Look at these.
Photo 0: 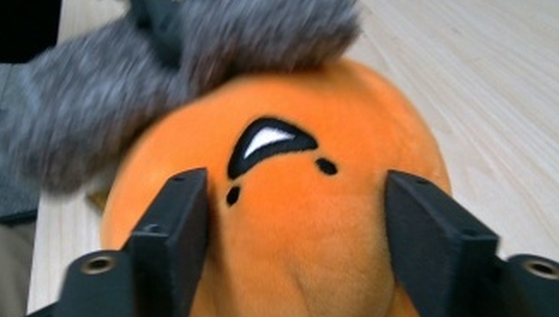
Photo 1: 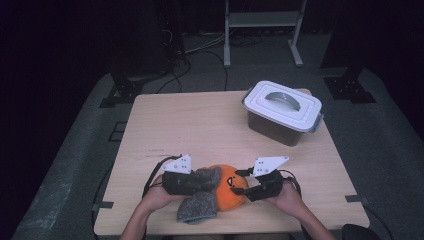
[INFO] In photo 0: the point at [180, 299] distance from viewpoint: 6.7 cm.
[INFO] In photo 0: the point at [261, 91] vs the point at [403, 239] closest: The point at [403, 239].
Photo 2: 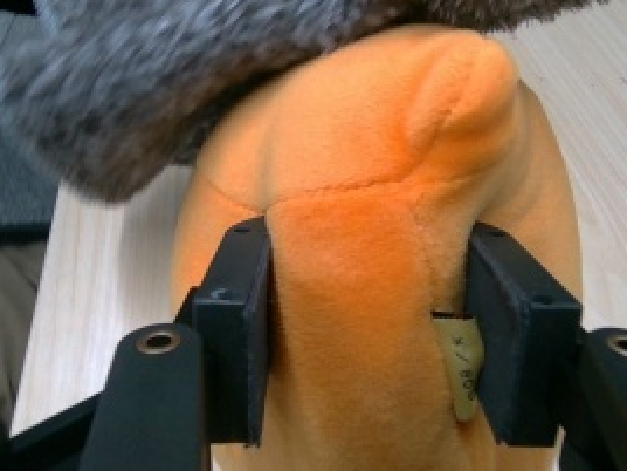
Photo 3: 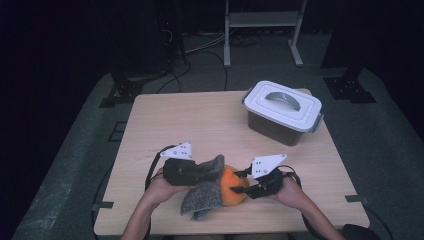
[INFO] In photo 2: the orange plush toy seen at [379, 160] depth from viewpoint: 8.9 cm.
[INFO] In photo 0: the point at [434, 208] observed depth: 7.5 cm.
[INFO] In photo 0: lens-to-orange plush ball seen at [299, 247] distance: 8.1 cm.
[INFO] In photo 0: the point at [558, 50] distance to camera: 32.5 cm.
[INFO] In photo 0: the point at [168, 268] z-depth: 6.3 cm.
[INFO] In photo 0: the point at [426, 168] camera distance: 10.4 cm.
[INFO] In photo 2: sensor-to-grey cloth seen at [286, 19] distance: 10.8 cm.
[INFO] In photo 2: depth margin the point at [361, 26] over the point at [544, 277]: 2.8 cm.
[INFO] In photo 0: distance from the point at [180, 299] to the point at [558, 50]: 37.7 cm.
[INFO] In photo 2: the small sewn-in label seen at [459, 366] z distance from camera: 8.6 cm.
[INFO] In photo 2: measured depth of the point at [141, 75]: 11.9 cm.
